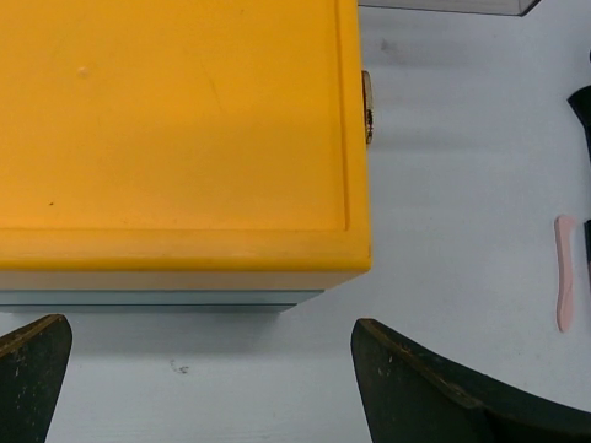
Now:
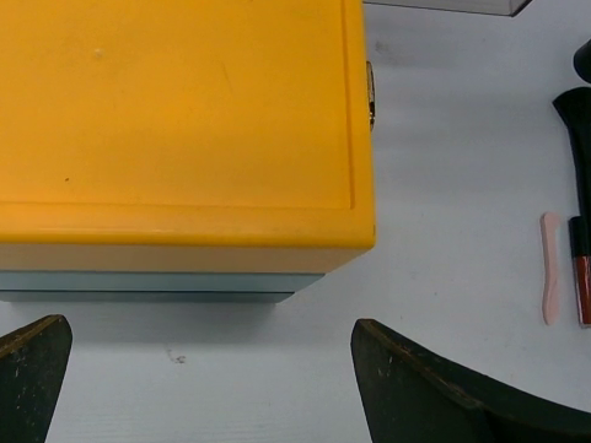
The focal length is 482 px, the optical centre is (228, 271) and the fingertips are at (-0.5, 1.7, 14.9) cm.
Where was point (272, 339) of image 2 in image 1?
[275, 349]
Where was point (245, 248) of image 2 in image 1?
[236, 272]
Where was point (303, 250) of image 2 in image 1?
[296, 273]
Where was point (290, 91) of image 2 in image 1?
[282, 106]
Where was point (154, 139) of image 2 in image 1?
[139, 160]
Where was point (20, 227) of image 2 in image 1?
[5, 254]
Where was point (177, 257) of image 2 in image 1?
[168, 279]
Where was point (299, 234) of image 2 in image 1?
[291, 258]
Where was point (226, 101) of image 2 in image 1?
[215, 118]
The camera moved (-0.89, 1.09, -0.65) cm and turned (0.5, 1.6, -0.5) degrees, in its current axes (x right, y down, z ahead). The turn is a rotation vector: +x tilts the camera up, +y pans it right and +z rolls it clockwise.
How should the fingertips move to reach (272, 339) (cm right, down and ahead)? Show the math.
Match in image 1: (275, 349)
Lens distortion: small, but the point shifts too little to triangulate reliably
Depth by eye ≈ 41.0 cm
Right of the camera = (x - centre x) × depth / focal length = (272 - 228) × 41.0 / 482 = 3.7 cm
Down from the camera = (y - centre y) × depth / focal length = (339 - 271) × 41.0 / 482 = 5.8 cm
Offset = (right, down, depth) - fingertips = (3.7, 5.8, 41.0) - (-0.5, 1.7, 14.9) = (4.2, 4.1, 26.1) cm
Would the fingertips close on that exact spot? no
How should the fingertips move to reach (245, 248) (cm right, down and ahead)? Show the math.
Match in image 1: (236, 272)
Lens distortion: small
With the camera's turn undone = (236, 272) rotated by (-0.5, -1.6, 0.5) degrees = (223, 276)
Disparity in y = 276 - 248 = 28 px
Pixels from centre = 276 - 271 = 5 px
Depth = (focal length × move down - pixels from centre × move ahead) / disparity = (482 × 1.09 - 5 × (-0.65)) / 28 = (525.38 - (-3.25)) / 28 = 528.63 / 28 = 18.9 cm
Right of the camera = (x - centre x) × depth / focal length = (245 - 228) × 18.9 / 482 = 0.7 cm
Down from the camera = (y - centre y) × depth / focal length = (248 - 271) × 18.9 / 482 = -0.9 cm
Offset = (right, down, depth) - fingertips = (0.7, -0.9, 18.9) - (-0.5, 1.7, 14.9) = (1.2, -2.6, 4.0) cm
Would the fingertips close on that exact spot? no
